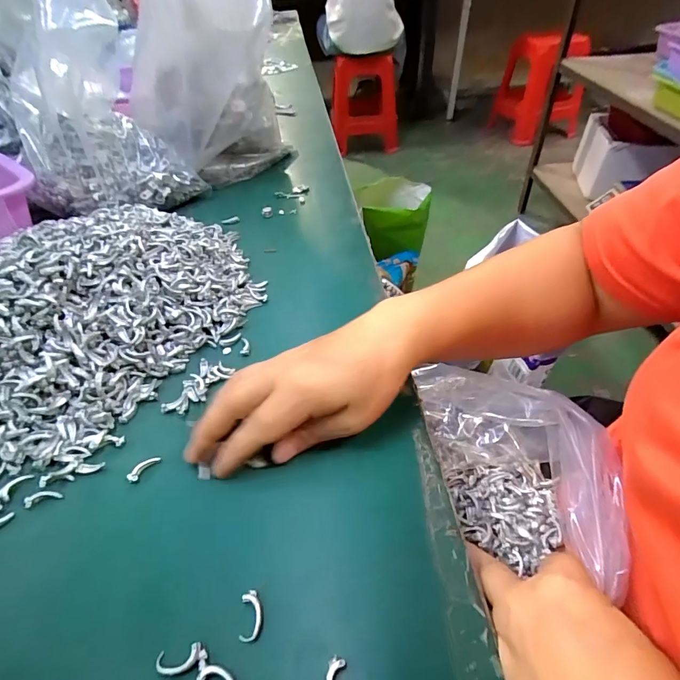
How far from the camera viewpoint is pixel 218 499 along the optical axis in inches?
9.92

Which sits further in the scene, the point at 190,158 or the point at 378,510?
the point at 190,158

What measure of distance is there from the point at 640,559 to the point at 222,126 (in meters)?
0.57

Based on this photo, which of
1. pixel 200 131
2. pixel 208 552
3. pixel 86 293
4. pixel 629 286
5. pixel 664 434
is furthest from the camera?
pixel 200 131

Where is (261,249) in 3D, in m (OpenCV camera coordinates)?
(-0.085, -0.098, 0.448)

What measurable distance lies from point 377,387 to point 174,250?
0.24 meters

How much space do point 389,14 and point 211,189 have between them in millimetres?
1602

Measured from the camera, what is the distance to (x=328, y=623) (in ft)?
0.68

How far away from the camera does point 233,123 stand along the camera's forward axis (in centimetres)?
52.8

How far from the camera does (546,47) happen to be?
1.66 meters

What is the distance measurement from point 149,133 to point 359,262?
1.112 feet

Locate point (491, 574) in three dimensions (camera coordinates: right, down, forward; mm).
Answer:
(80, 124, 220)

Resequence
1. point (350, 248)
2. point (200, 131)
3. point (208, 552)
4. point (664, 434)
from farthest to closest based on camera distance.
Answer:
point (200, 131)
point (350, 248)
point (208, 552)
point (664, 434)

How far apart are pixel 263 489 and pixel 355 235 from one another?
30.6 centimetres

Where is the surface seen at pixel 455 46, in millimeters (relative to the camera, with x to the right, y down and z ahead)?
(560, -1424, 2014)

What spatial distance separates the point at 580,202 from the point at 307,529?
5.548ft

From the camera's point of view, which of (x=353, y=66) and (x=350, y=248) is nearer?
(x=350, y=248)

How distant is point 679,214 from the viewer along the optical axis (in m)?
0.22

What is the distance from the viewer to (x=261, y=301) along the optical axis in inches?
15.15

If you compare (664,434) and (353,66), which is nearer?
(664,434)

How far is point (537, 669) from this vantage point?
16.9cm

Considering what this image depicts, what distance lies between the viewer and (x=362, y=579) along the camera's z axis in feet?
0.72

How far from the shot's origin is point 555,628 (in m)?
0.17
